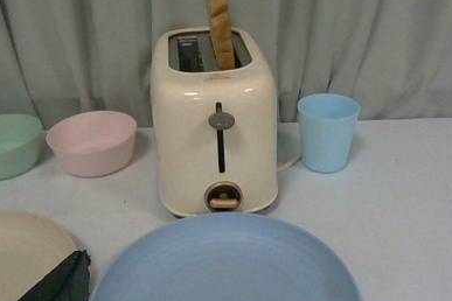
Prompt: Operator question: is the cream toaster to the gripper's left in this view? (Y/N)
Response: Y

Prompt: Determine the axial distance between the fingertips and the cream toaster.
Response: 31.3 cm

